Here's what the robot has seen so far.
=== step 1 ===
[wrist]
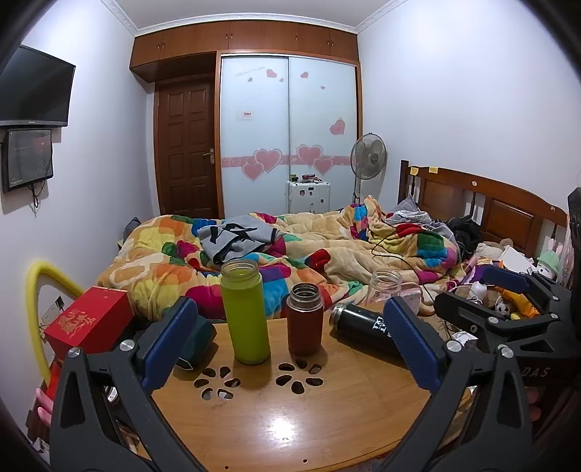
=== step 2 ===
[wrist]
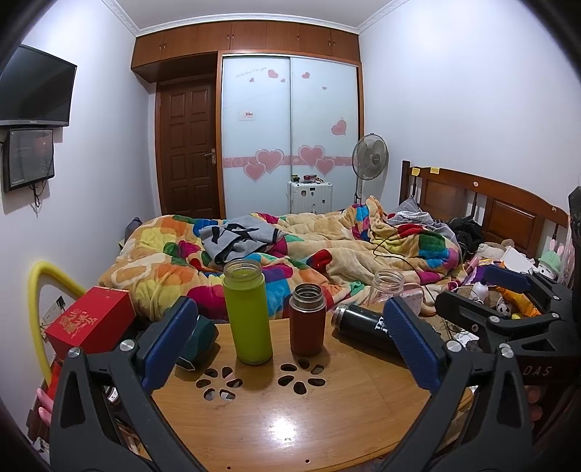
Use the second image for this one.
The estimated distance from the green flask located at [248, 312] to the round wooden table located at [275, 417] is 0.17m.
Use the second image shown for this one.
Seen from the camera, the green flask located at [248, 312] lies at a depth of 0.30m.
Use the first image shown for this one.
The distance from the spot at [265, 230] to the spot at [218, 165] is 1.42m.
